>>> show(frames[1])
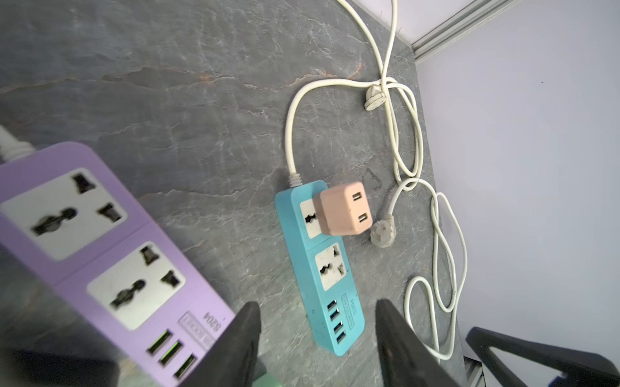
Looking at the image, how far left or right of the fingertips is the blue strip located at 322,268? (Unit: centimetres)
1.0cm right
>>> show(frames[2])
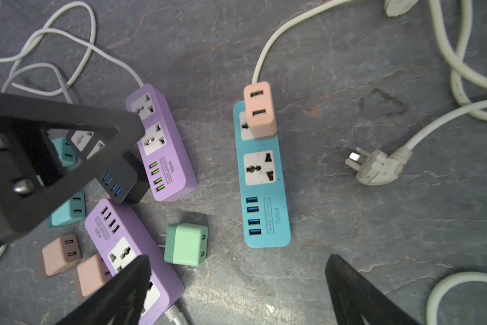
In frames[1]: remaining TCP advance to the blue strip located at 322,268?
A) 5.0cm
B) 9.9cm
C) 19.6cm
B) 9.9cm
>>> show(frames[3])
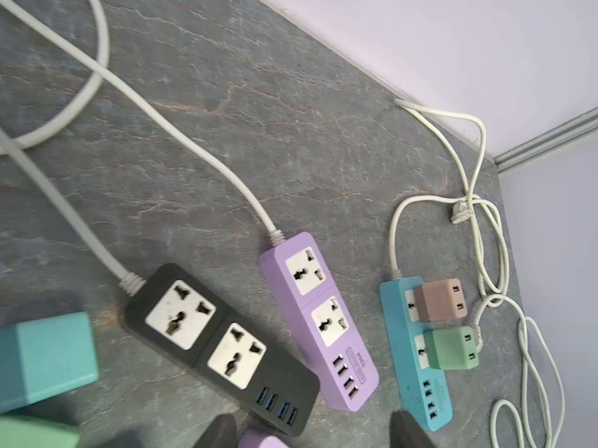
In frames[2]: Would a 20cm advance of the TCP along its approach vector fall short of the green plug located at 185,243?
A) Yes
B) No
B) No
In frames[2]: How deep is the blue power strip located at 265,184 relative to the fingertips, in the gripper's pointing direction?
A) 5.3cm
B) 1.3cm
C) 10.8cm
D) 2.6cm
C) 10.8cm
